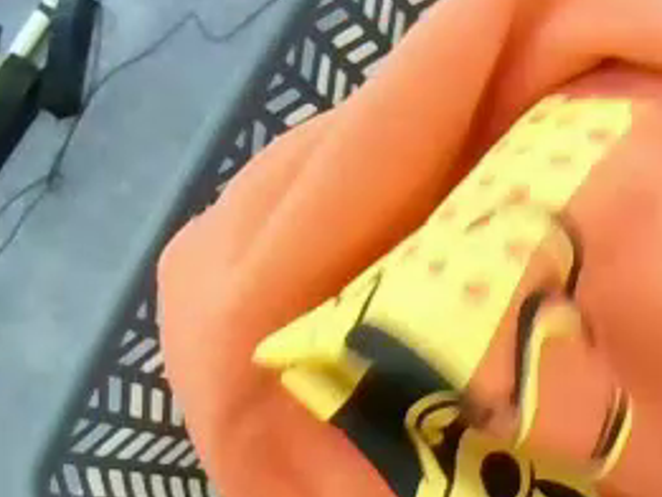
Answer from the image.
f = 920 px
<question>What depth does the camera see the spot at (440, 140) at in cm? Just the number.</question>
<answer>23.8</answer>
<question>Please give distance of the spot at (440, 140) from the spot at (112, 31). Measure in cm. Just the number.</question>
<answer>176.0</answer>
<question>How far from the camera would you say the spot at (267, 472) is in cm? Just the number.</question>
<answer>26.3</answer>
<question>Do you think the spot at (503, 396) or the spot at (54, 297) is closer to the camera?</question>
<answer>spot at (503, 396)</answer>
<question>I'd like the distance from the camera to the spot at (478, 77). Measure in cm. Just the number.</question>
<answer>23.2</answer>
